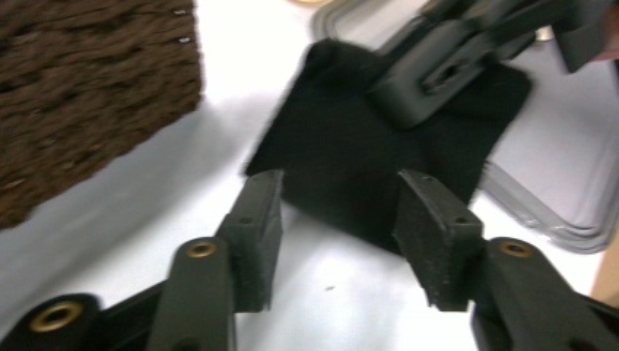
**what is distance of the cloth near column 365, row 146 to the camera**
Close to 123 millimeters.

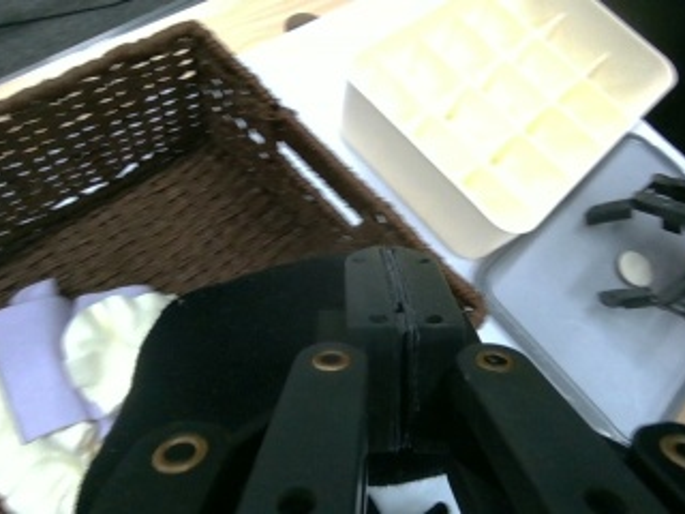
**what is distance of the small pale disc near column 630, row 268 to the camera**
Close to 434 millimeters.

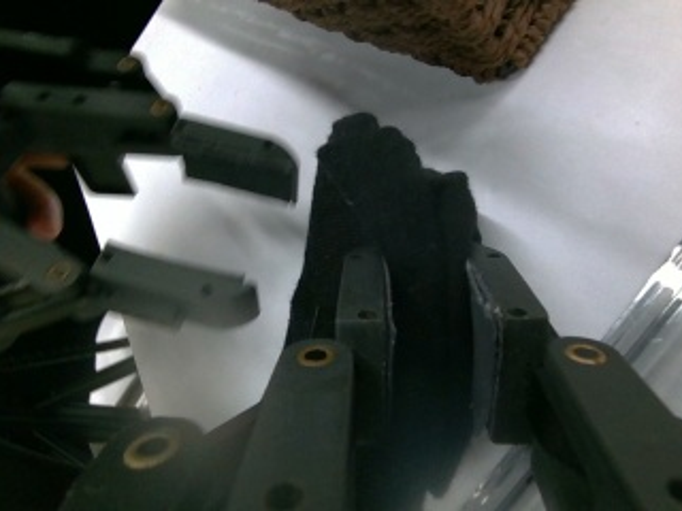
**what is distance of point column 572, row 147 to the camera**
Close to 122 millimeters.

